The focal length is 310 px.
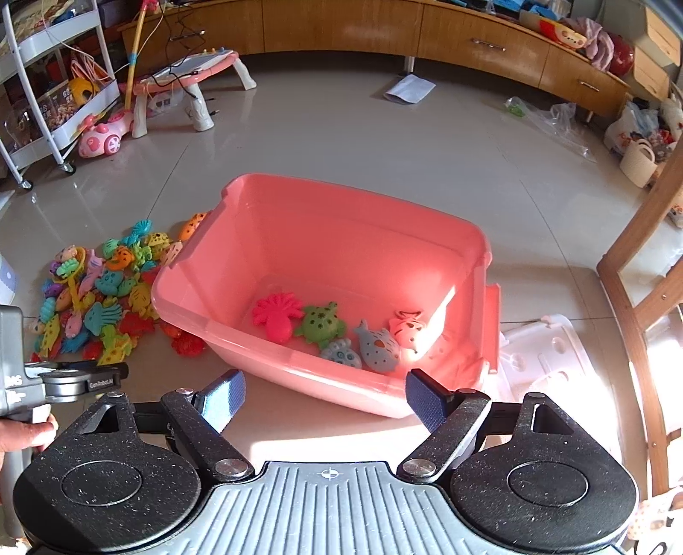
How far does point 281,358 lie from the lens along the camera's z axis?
0.688 ft

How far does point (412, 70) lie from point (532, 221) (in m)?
0.804

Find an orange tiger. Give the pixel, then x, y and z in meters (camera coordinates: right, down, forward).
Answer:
(406, 326), at (0.097, 0.033, 0.370)

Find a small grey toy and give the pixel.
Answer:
[341, 354]

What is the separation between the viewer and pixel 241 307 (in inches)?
15.21

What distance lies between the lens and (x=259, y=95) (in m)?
0.811

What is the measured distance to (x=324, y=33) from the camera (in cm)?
76.6

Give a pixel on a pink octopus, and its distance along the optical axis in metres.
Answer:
[275,318], 0.381 metres

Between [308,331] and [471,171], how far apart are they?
51.6 centimetres

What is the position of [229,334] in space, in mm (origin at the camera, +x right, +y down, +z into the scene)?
(-67, 26, 219)

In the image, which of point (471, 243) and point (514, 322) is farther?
point (514, 322)

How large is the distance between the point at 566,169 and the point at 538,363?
69.1 cm

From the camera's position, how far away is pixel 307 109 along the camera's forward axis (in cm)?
74.2

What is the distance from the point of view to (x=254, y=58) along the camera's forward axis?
106.9cm

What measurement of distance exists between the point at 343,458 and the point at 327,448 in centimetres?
2.1

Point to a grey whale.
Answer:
(378, 343)

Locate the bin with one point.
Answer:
(298, 384)

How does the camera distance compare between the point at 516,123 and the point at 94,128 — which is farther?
the point at 516,123

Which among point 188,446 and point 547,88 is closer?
point 188,446

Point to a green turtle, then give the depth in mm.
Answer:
(320, 324), 370 mm

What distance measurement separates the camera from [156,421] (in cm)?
7.8

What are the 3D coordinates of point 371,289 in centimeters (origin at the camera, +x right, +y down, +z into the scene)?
(5.8, -1.2, 39.5)

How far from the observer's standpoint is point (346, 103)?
2.513ft
